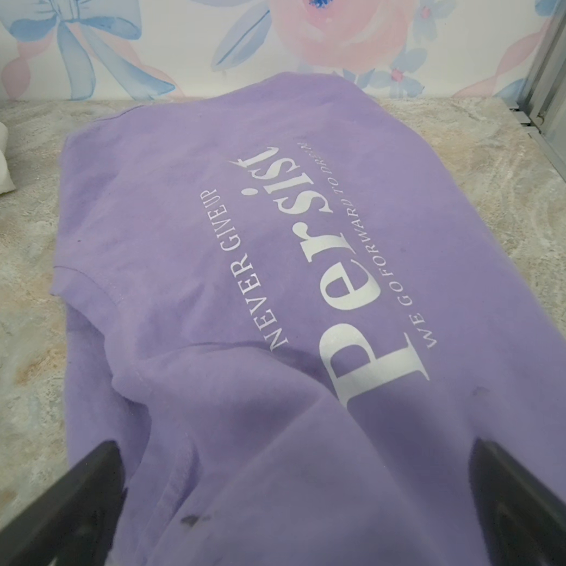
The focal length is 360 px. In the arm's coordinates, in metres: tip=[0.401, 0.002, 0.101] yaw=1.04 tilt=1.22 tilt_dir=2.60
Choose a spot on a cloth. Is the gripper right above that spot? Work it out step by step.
Cloth: pixel (309, 328)
Where the gripper would land: (294, 489)
Gap right in the image ≈ 0.008 m
Gap up in the image ≈ 0.073 m
Image right, in the arm's axes = (cos(yaw), sin(yaw)) = (cos(1.04), sin(1.04)) = (0.506, 0.862)
Image up, in the arm's axes = (-sin(yaw), cos(yaw)) = (-0.862, 0.506)
Move = gap right * image right + gap up * image up = 0.008 * (0.506, 0.862) + 0.073 * (-0.862, 0.506) = (-0.059, 0.044) m
New position = tip + move = (0.401, 0.002) + (-0.059, 0.044) = (0.342, 0.046) m
Length of the move = sqrt((-0.059)^2 + 0.044^2) = 0.074 m
Lined up (within 0.02 m)? 0.074 >= 0.02, so no
